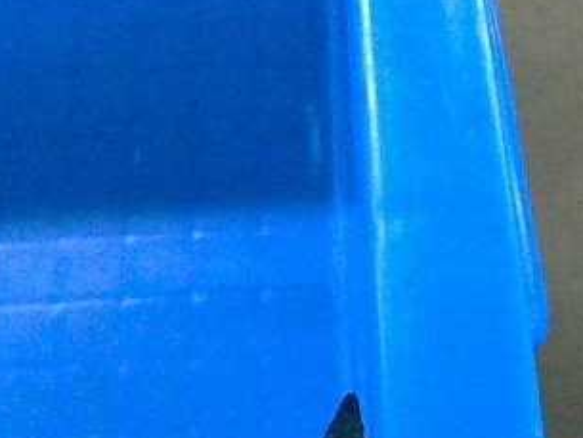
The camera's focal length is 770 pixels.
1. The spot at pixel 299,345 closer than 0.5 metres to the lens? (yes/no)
yes
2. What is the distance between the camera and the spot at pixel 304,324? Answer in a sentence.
It's about 0.233 metres away.
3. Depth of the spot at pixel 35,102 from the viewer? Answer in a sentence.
It's about 0.278 metres away.
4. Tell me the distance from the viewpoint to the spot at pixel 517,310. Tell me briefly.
Maybe 0.071 metres.
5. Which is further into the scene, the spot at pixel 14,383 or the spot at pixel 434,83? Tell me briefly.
Probably the spot at pixel 14,383.
